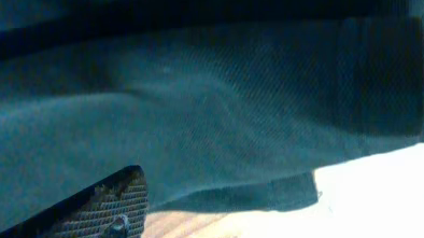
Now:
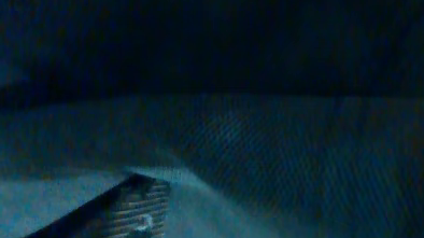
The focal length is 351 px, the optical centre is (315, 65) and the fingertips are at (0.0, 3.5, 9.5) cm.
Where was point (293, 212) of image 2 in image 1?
[315, 94]
